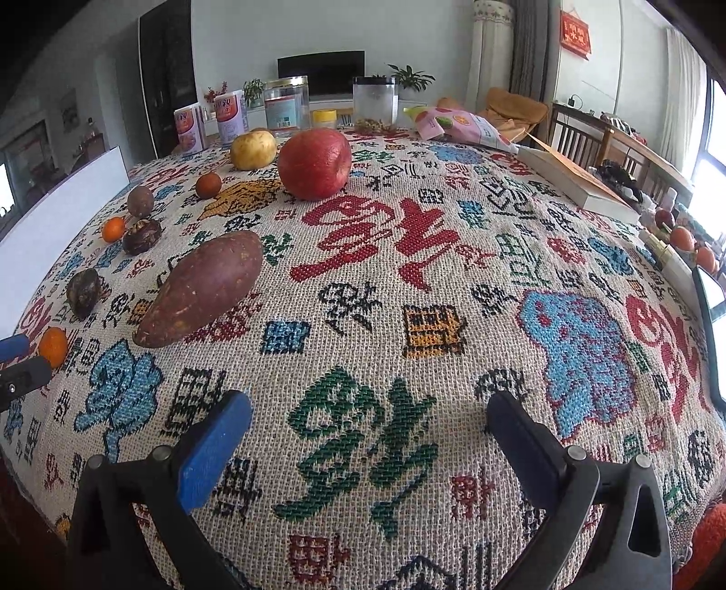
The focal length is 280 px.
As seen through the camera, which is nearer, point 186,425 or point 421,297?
point 186,425

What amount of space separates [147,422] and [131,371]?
0.039 m

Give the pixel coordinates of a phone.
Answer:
(710, 336)

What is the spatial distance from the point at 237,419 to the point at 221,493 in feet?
0.110

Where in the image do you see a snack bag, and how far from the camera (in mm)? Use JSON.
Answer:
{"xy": [458, 125], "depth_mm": 387}

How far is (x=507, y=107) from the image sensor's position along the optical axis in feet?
5.282

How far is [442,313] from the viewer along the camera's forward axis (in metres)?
0.147

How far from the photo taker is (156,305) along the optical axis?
0.365ft

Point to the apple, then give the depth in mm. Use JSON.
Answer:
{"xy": [314, 164], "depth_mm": 206}

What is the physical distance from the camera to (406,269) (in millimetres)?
172

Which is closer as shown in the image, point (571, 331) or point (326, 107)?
point (571, 331)

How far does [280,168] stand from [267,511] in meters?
0.246

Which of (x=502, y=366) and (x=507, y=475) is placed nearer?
(x=507, y=475)

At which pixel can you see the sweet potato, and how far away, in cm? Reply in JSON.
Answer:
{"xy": [204, 286], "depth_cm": 12.3}

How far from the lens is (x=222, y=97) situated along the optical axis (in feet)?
1.196

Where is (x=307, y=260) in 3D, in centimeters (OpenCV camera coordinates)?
(-3.8, -3.4, 17.7)

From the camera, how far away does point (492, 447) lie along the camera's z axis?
0.097m

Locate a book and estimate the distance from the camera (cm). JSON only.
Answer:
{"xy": [572, 179], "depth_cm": 27.6}

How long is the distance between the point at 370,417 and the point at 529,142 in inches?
105.08

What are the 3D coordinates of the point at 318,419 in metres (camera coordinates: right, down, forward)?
(-0.020, 0.043, 0.107)

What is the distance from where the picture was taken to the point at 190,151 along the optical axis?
44.3 centimetres

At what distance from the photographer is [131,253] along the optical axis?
0.189 m
